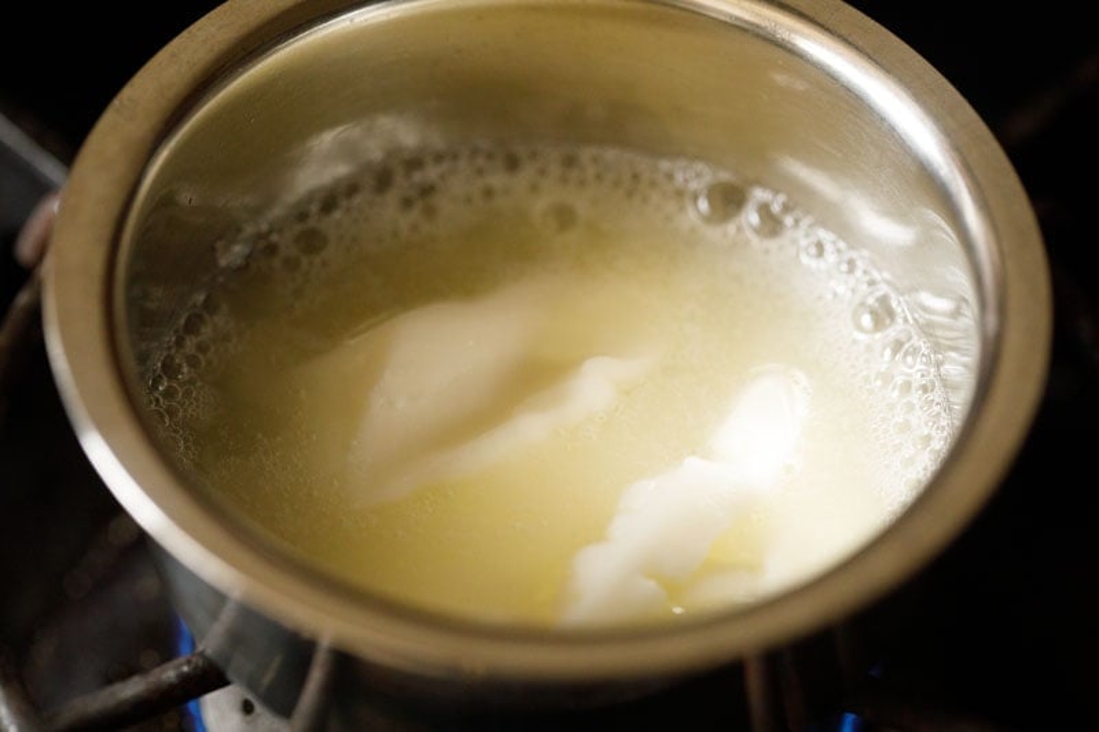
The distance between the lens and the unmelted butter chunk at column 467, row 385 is 28.6 centimeters.
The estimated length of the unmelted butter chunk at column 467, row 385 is 4.6 centimeters.
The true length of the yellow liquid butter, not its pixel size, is 11.1 centimeters.
